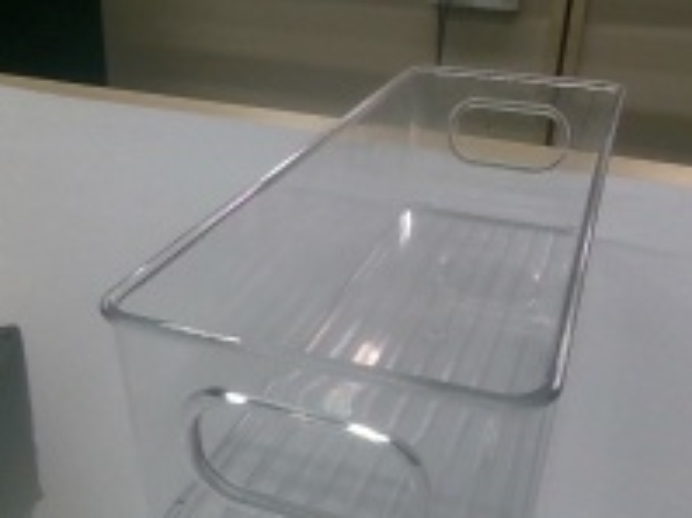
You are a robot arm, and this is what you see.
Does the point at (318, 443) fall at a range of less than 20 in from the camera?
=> Yes.
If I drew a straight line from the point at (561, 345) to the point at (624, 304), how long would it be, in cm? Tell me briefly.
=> Measured point to point, the point at (561, 345) and the point at (624, 304) are 18.1 cm apart.
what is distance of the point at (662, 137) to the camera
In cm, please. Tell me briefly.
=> The camera sees the point at (662, 137) at a depth of 149.9 cm.
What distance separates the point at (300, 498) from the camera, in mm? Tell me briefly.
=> From the viewpoint of this photo, the point at (300, 498) is 176 mm away.
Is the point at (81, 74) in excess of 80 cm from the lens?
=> Yes.
